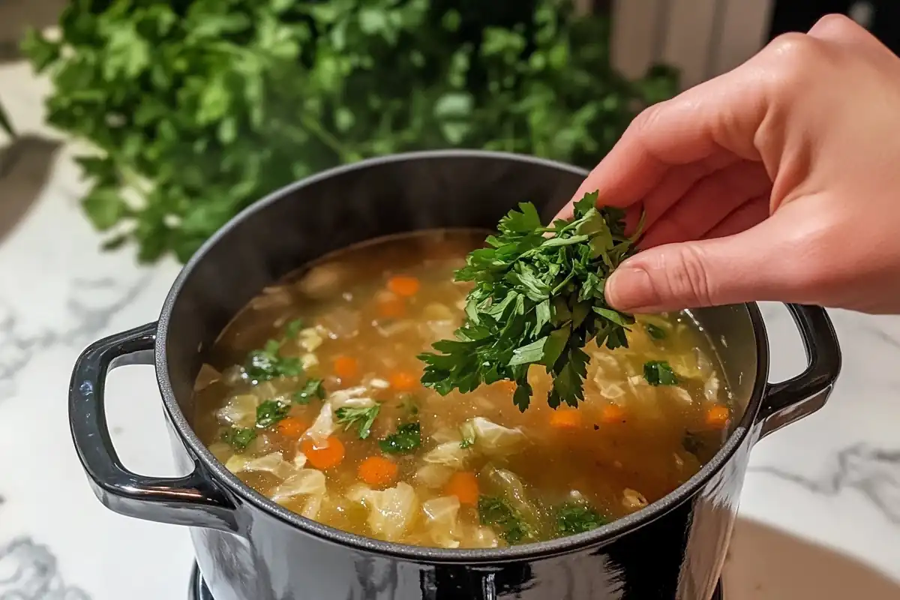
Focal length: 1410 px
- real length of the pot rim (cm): 20.5
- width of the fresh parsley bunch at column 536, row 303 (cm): 7.0
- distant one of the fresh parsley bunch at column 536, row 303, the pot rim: fresh parsley bunch
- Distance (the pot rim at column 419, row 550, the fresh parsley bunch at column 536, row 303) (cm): 12.3
